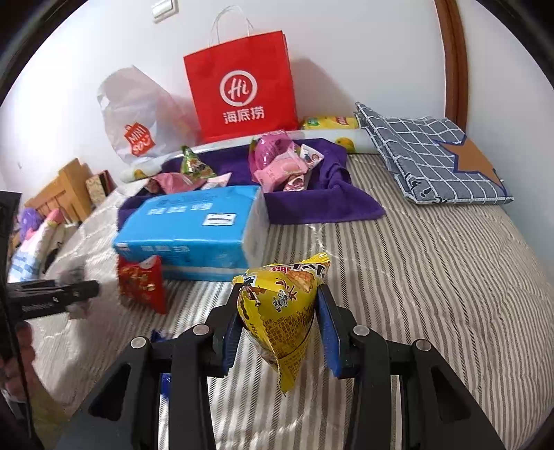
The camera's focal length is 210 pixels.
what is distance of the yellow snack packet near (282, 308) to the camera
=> 8.8 centimetres, roughly.
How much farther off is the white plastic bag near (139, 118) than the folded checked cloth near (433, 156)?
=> by 7.3 centimetres
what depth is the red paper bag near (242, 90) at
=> About 36.8 centimetres.
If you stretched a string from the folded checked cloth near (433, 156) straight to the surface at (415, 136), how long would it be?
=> They're about 7.3 centimetres apart.
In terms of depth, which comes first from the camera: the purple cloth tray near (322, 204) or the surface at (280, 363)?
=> The surface at (280, 363), I think.
